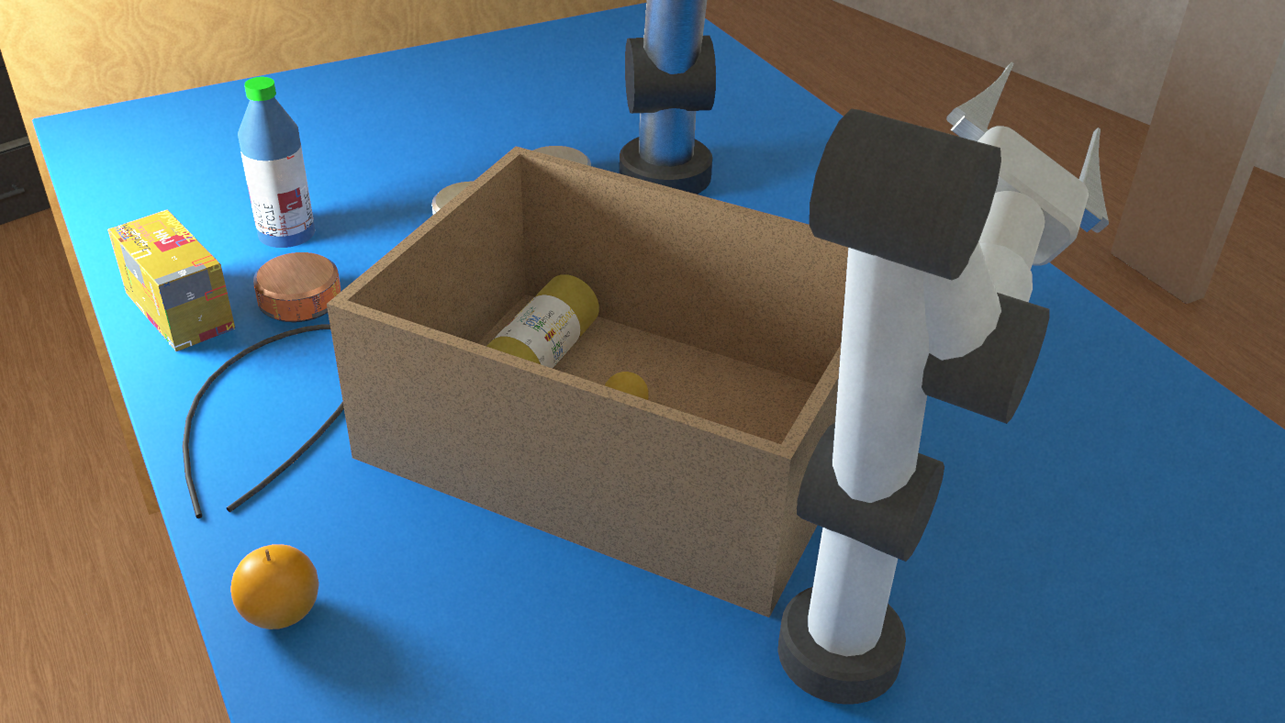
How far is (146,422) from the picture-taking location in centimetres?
112.9

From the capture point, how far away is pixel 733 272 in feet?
3.805

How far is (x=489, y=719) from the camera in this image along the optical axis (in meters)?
0.887

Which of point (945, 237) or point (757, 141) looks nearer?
point (945, 237)

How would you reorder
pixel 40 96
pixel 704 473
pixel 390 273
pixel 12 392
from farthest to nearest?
pixel 12 392
pixel 40 96
pixel 390 273
pixel 704 473

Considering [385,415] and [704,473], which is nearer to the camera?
[704,473]

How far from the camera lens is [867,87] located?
10.962 feet

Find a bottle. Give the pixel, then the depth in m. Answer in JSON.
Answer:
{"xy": [274, 169], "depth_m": 1.301}

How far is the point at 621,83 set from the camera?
1.706 meters

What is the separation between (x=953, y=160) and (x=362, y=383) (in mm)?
590

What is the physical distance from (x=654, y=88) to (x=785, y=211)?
0.213 metres

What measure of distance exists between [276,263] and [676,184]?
466 millimetres

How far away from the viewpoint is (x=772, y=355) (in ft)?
3.921

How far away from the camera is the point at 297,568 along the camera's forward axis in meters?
0.925

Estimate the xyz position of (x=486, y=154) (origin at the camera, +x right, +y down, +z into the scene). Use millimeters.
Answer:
(-195, -259, 1537)

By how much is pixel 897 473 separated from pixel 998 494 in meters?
0.347

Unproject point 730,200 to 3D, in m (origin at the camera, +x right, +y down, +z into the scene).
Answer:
(0.105, -0.192, 1.465)

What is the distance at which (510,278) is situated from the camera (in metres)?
1.255
